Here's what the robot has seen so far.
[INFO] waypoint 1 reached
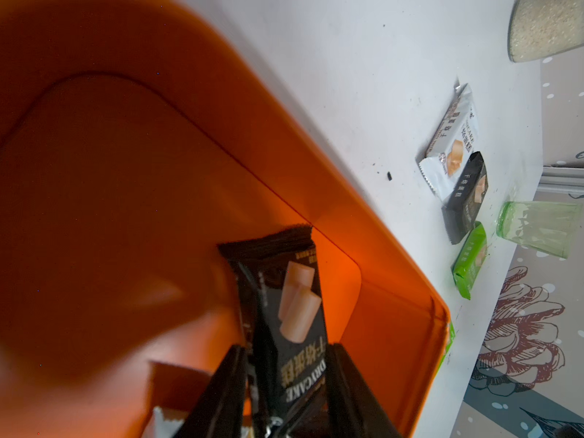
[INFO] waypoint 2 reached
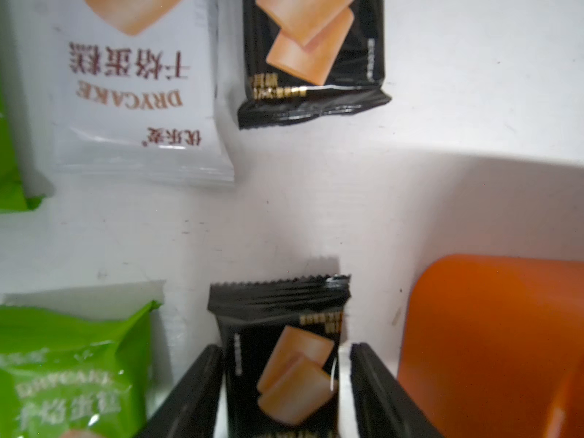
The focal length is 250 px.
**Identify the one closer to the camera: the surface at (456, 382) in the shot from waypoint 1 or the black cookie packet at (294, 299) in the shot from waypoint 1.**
The black cookie packet at (294, 299) in the shot from waypoint 1

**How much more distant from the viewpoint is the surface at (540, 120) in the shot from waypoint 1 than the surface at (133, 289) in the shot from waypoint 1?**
Roughly 14.0 inches

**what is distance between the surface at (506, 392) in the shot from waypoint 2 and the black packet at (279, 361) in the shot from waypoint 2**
Roughly 2.5 inches

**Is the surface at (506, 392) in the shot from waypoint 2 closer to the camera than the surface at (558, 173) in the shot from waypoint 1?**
Yes

